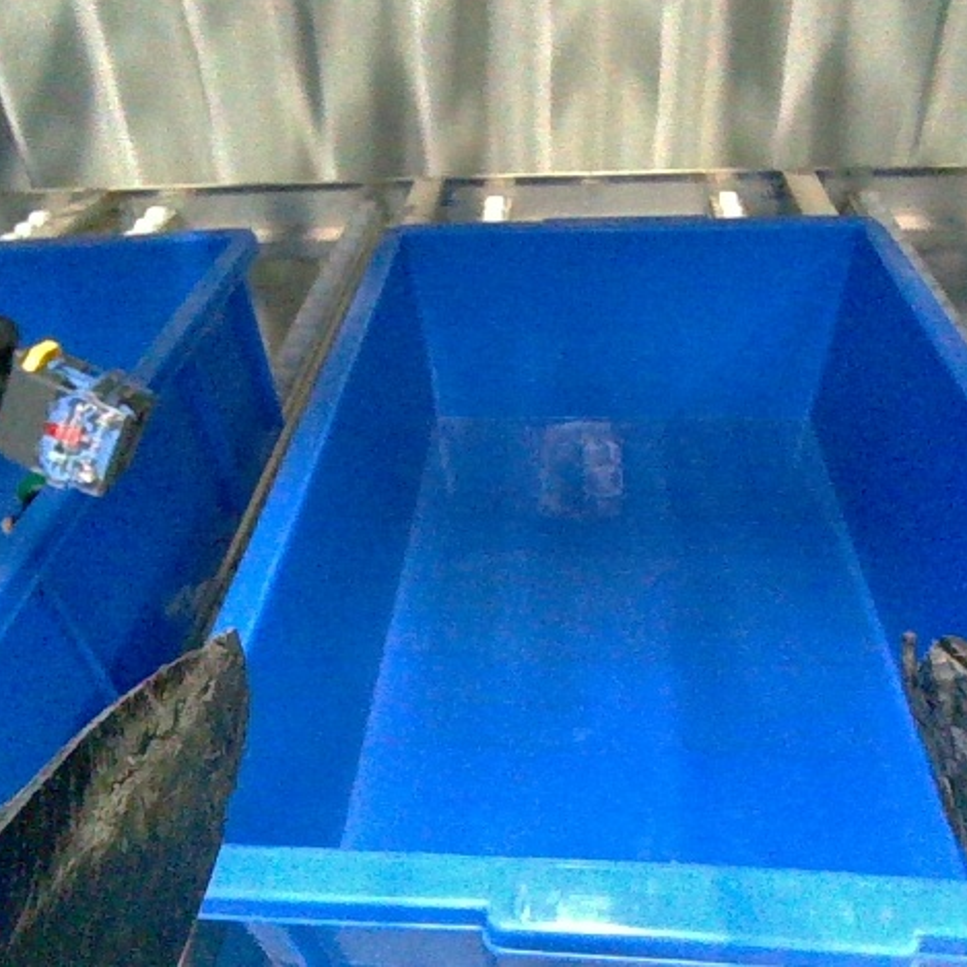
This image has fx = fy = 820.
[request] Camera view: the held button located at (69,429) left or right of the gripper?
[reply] Left, as far as I can tell.
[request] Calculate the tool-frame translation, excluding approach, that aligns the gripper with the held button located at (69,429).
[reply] Shift 0.136 m to the left and 0.036 m down.
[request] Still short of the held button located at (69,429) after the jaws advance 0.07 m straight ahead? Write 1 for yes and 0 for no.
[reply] 1
